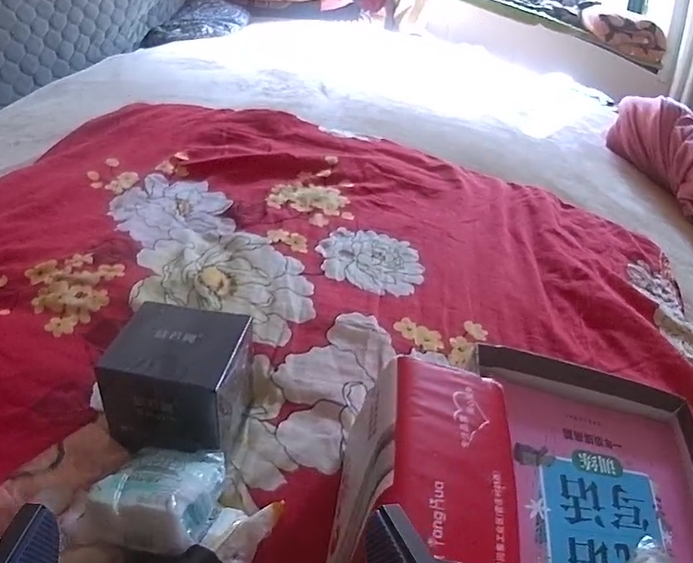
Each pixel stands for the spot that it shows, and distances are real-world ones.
point-to-point distance point [503, 465]–point [272, 533] ... 129 mm.
point [319, 16] depth ... 1725 mm.
point [21, 448]–point [319, 16] distance ... 1830 mm.
